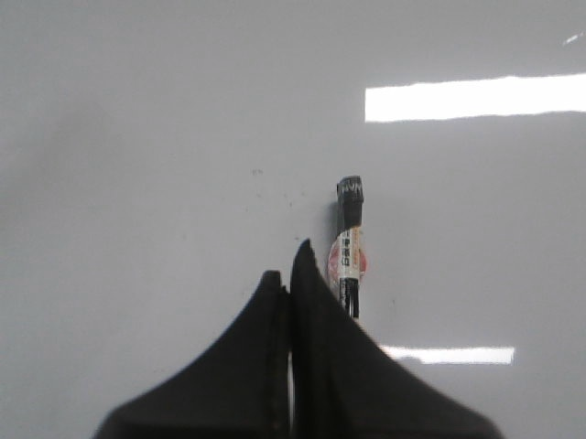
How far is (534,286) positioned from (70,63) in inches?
18.02

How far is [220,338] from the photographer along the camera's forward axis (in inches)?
3.44

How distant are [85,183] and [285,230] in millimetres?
181

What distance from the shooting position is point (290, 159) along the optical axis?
0.394 metres

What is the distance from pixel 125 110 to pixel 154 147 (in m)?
0.050

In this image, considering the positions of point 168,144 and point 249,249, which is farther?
point 168,144

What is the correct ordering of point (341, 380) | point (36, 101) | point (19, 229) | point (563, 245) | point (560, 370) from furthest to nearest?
point (36, 101), point (19, 229), point (563, 245), point (560, 370), point (341, 380)

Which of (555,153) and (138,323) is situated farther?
(555,153)

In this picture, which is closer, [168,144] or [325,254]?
[325,254]

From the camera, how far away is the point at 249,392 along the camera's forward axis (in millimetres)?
64

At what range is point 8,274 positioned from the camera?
0.369 meters

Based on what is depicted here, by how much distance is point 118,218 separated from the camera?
38.2 cm

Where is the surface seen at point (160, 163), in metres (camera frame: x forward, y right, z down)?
(0.398, -0.118, -0.032)

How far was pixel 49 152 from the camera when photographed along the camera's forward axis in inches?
16.04

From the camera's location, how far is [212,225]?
1.234ft

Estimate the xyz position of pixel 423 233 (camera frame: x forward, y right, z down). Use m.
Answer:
(0.366, 0.105, 0.028)

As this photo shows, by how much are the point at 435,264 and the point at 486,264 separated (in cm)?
3.9

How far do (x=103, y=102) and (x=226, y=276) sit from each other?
0.679 ft

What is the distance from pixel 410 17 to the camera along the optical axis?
0.437m

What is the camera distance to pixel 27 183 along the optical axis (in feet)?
1.306

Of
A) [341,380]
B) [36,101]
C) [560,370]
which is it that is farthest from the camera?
[36,101]

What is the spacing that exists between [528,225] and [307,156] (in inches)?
7.44

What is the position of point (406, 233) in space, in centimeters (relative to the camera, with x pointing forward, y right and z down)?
(36.7, 9.2, 2.8)
